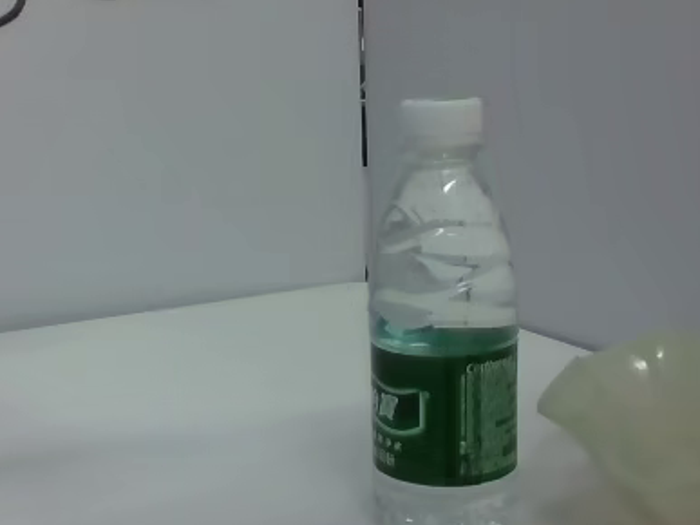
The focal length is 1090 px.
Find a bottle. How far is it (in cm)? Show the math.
Location: (444, 292)
Opposite edges: (371, 323), (516, 323)
Span in pixels = 516 − 371 = 145 px
Actual span ≈ 5.6 cm
Depth = focal length × actual span / span in pixels = 1090 × 5.6 / 145 = 42.1 cm
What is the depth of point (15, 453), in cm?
57.2
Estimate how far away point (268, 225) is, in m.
0.906
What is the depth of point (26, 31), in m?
0.804
